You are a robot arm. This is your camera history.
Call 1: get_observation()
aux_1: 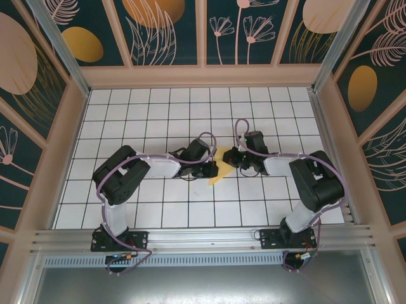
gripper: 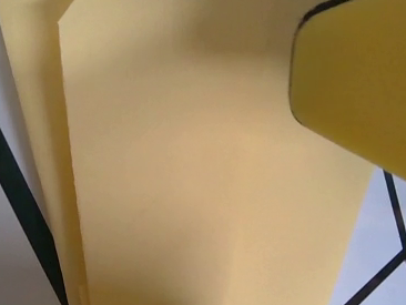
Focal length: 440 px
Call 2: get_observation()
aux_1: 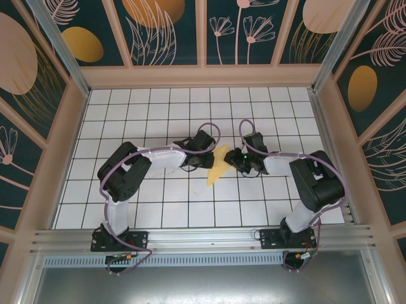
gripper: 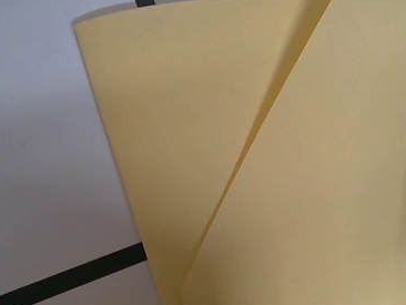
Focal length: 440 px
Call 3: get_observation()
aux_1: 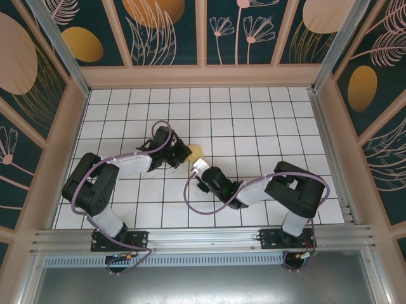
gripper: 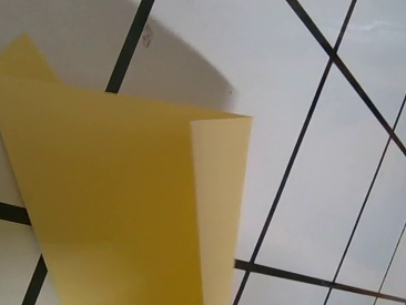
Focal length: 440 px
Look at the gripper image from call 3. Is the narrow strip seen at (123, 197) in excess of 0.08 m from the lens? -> Yep.
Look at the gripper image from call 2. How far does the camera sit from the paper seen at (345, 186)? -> ~0.104 m.
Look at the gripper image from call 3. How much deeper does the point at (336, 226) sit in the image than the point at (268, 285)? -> ~0.041 m.
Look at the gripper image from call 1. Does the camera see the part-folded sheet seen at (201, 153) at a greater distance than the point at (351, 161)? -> Nope.
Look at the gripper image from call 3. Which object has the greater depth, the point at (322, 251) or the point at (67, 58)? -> The point at (322, 251).
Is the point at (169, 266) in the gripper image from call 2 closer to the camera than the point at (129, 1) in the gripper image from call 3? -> Yep.
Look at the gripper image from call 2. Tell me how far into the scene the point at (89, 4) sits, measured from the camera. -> ~0.092 m.
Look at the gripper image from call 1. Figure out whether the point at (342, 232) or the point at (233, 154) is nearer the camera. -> The point at (233, 154).
